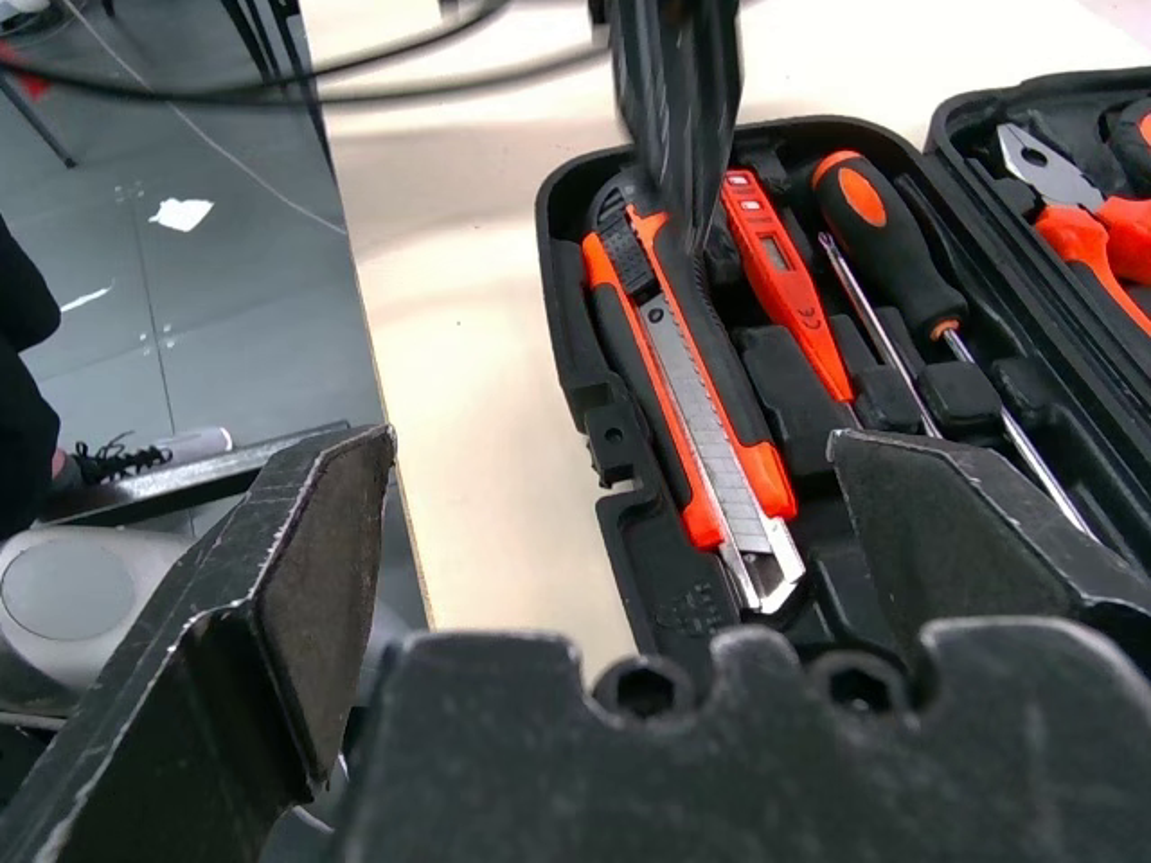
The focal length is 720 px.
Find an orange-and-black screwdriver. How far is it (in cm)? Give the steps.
Pixel: (774, 265)
Edge pixels: (761, 301), (810, 276)
Span in the image = √((810 - 761)² + (301 - 276)²) = 55 px
True span ≈ 1.8 cm
Distance = focal length · true span / span in the image = 720 · 1.8 / 55 = 23.6 cm
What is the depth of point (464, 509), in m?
0.208
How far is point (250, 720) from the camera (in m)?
0.061
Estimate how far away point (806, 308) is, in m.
0.221
